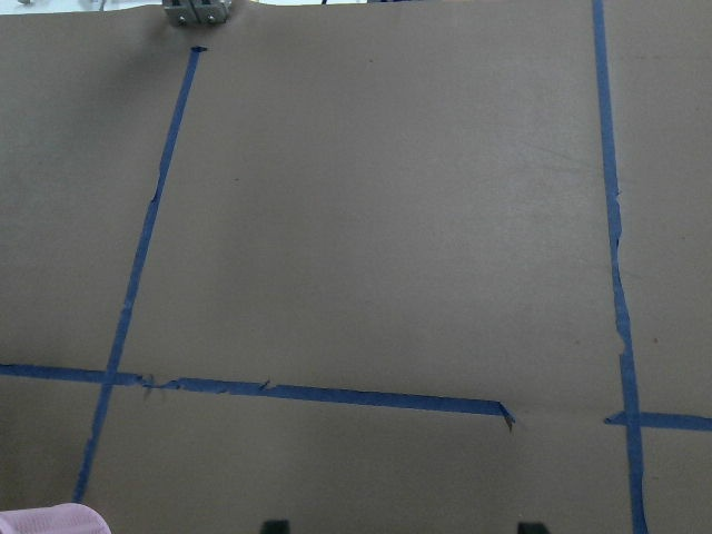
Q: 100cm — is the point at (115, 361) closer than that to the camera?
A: Yes.
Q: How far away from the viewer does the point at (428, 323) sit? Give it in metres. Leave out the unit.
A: 0.399
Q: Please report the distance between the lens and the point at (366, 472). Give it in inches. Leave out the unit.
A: 14.4
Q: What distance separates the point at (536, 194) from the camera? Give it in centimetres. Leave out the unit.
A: 43.0
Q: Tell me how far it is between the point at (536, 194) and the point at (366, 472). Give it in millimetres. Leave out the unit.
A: 259
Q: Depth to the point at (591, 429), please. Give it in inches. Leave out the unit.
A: 14.1
